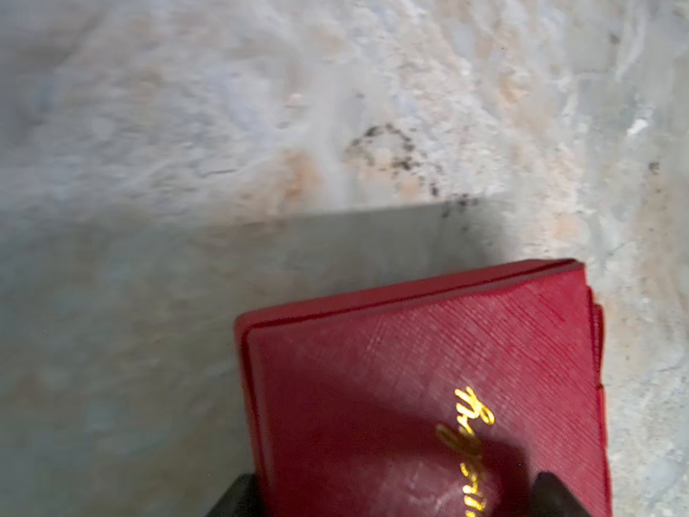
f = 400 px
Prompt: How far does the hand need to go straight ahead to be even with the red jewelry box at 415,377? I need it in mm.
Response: 6mm forward.

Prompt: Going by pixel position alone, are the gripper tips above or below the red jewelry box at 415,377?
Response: Below.

